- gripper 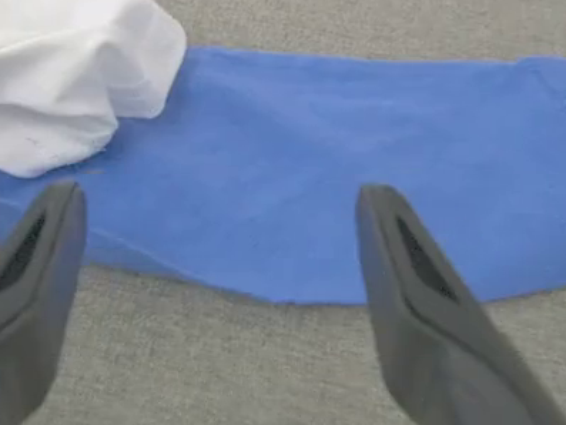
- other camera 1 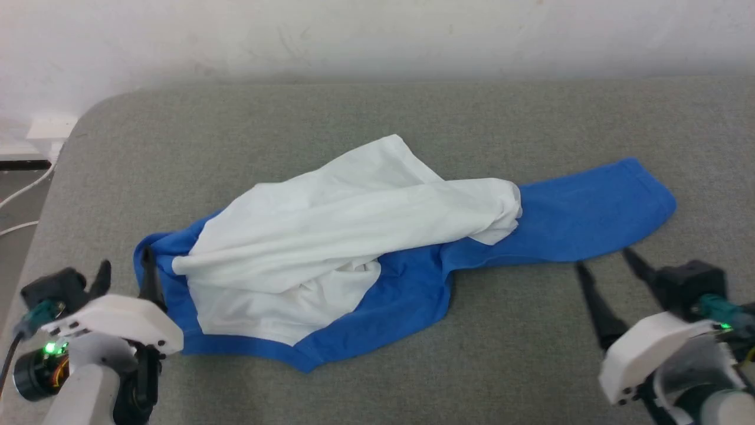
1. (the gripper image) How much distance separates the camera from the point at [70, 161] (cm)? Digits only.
22.6
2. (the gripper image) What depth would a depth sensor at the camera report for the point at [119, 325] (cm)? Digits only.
21.0
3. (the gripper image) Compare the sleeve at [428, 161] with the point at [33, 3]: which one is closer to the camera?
point at [33, 3]
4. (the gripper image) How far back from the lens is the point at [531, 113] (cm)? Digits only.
27.2
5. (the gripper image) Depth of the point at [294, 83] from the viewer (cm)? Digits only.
27.0
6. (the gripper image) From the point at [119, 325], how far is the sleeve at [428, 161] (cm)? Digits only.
12.2
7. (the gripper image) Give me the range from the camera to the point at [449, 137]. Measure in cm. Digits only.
26.5
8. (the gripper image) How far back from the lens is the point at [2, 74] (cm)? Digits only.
19.7
